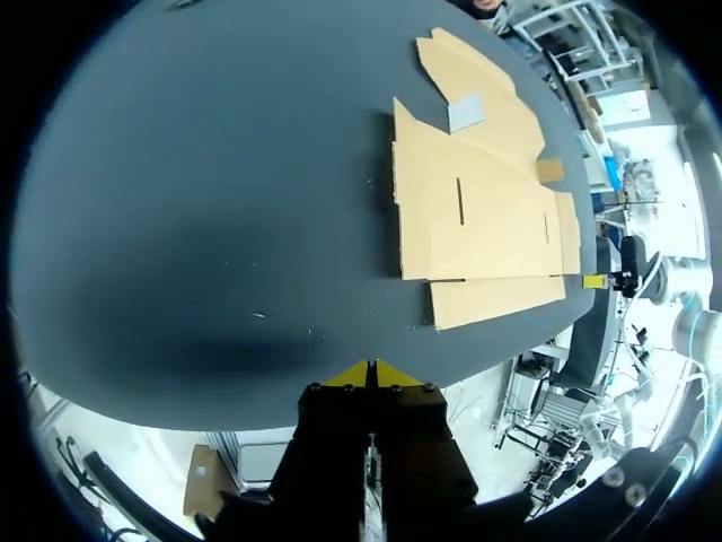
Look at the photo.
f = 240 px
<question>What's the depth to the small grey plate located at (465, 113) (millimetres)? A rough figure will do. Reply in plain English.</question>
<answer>170 mm.</answer>
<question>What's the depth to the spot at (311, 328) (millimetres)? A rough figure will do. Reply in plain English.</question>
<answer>143 mm.</answer>
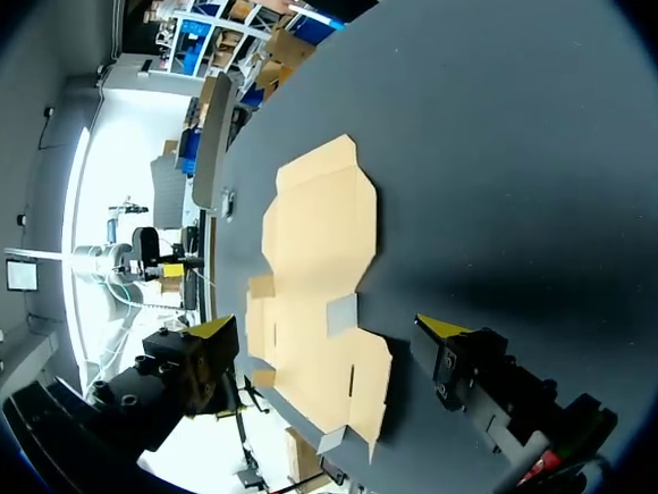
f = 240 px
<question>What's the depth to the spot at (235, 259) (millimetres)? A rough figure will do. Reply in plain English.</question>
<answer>588 mm.</answer>
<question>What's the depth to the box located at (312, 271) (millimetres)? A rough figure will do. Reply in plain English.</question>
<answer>312 mm.</answer>
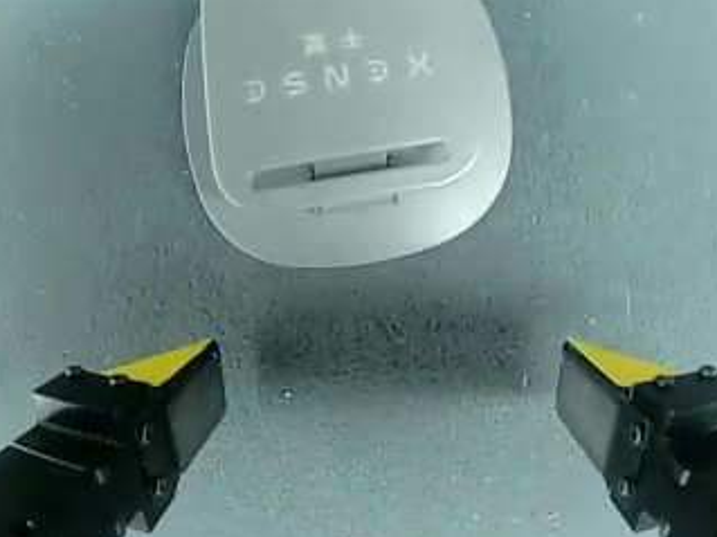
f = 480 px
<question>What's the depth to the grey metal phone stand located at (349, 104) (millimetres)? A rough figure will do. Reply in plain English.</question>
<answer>95 mm.</answer>
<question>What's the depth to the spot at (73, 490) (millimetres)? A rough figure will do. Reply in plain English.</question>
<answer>56 mm.</answer>
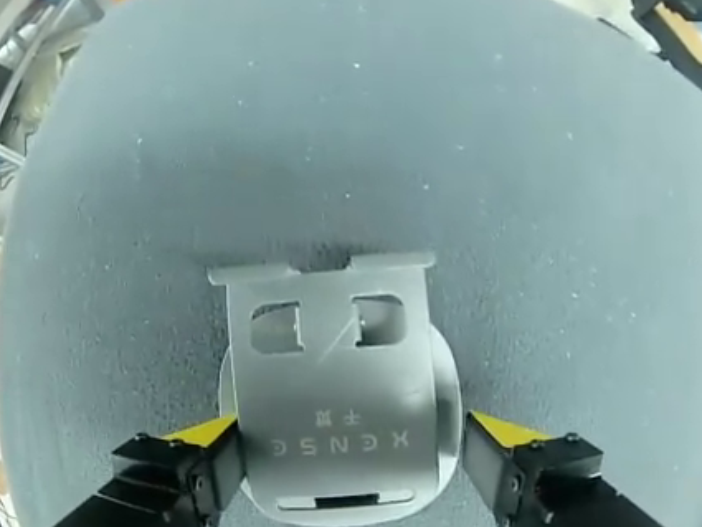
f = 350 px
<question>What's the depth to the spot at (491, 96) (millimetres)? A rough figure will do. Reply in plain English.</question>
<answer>136 mm.</answer>
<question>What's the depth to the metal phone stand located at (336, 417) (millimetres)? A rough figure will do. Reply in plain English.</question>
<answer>93 mm.</answer>
